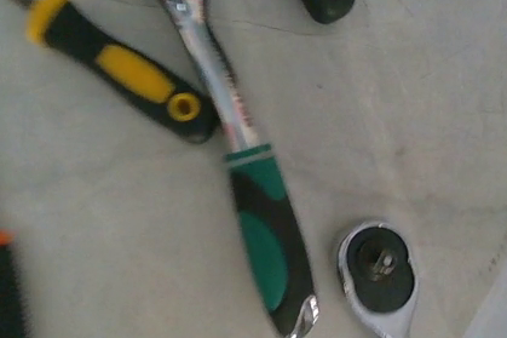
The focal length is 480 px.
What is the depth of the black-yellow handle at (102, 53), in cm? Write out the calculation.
True span ≈ 6.1 cm
Edges: (32, 7), (215, 126)
Apparent span = √((215 − 32)² + (126 − 7)²) = 218 px
Distance from the camera = focal length × true span ÷ apparent span = 480 × 6.1 ÷ 218 = 13.4 cm
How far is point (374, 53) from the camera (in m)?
0.171
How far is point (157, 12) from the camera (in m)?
0.153
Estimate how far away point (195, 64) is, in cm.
14.5
